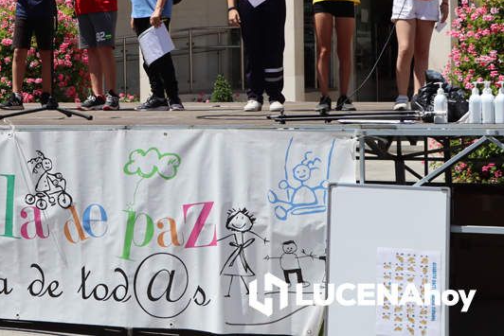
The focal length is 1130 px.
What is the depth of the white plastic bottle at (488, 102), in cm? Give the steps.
Edge pixels: (487, 81), (487, 123)
Actual size ≈ 21.3 cm
Size in pixels = 123 - 81 = 42 px
Depth = focal length × actual size / size in pixels = 1130 × 21.3 / 42 = 573.1 cm
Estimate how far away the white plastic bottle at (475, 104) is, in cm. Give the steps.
Edge pixels: (475, 85), (473, 123)
Actual size ≈ 19.4 cm
Size in pixels = √((475 - 473)² + (123 - 85)²) = 38 px
Depth = focal length × actual size / size in pixels = 1130 × 19.4 / 38 = 576.9 cm
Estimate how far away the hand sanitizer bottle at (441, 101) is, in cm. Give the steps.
Edge pixels: (440, 83), (440, 123)
Actual size ≈ 21.6 cm
Size in pixels = 123 - 83 = 40 px
Depth = focal length × actual size / size in pixels = 1130 × 21.6 / 40 = 610.2 cm
